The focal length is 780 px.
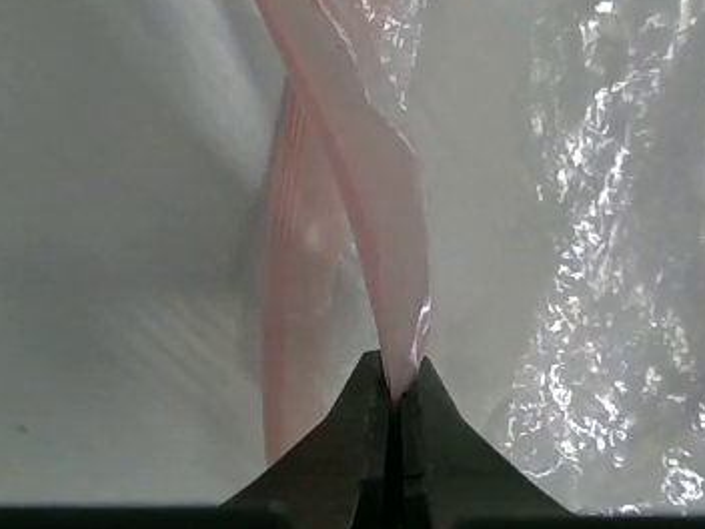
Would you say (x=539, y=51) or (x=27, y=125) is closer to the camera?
(x=27, y=125)

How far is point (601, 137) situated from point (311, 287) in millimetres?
73

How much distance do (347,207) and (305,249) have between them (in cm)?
1.2

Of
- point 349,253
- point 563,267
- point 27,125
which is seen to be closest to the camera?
point 27,125

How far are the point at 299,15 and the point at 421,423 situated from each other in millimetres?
75

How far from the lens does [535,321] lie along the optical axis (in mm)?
184

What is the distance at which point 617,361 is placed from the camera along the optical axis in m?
0.196

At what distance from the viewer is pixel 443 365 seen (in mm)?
179

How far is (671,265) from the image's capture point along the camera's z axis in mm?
190

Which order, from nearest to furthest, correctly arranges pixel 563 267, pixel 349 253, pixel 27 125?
pixel 27 125 → pixel 349 253 → pixel 563 267

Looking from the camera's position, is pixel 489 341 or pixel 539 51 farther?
pixel 489 341

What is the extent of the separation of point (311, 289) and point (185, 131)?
4.1 cm

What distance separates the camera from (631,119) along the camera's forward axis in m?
0.171

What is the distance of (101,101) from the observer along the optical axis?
0.428 feet

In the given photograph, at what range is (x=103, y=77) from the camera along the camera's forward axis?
12.9 centimetres

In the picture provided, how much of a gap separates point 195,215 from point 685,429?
15.1cm

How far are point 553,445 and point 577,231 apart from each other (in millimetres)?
58

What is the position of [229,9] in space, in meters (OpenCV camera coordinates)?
(-0.020, -0.042, 0.130)

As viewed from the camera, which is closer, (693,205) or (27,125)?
(27,125)

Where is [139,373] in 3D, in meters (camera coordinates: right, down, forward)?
(-0.041, 0.021, 0.155)

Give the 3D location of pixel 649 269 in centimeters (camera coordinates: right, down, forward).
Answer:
(7.4, 0.1, 18.8)

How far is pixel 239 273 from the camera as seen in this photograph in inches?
5.96

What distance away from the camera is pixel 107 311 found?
14.7cm
